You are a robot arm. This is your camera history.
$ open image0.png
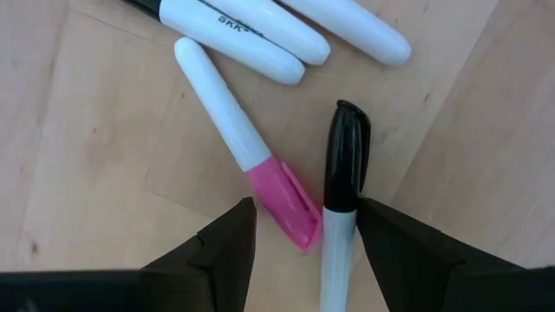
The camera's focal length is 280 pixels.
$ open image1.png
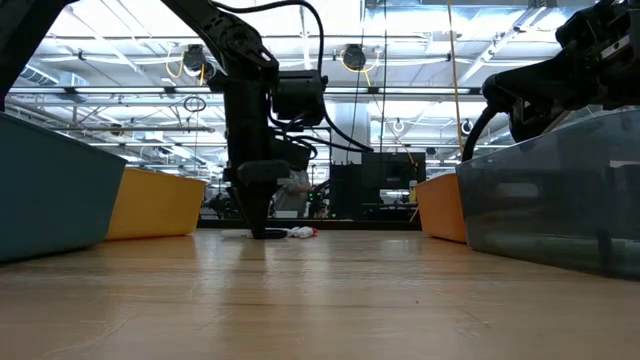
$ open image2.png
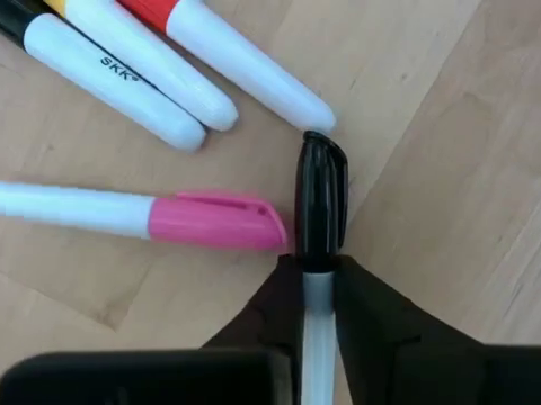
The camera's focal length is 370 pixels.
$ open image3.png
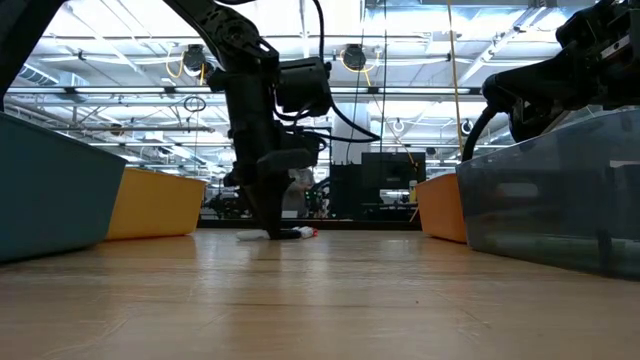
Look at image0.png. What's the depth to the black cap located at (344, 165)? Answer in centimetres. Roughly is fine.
10 centimetres.

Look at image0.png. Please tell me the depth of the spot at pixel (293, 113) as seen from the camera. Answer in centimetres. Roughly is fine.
10 centimetres.

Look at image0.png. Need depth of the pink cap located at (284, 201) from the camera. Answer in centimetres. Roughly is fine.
10 centimetres.

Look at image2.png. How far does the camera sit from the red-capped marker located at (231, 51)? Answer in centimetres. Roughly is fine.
9 centimetres.

